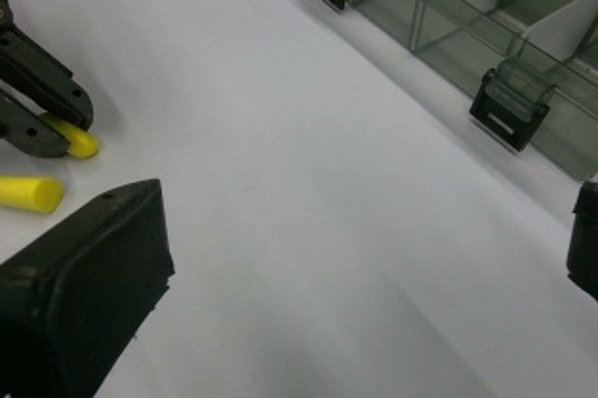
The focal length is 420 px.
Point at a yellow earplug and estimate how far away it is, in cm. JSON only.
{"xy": [23, 193], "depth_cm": 14.3}
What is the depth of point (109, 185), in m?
0.159
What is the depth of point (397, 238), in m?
0.148
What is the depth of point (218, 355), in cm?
12.6
